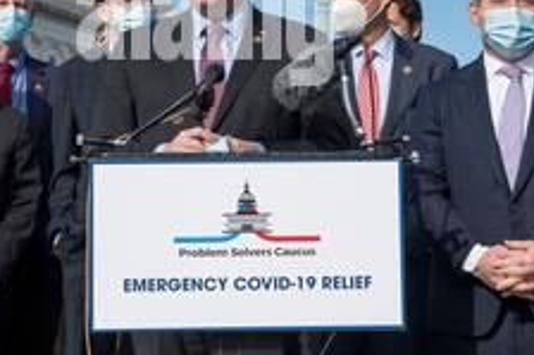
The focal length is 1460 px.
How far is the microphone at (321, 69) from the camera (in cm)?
549.2
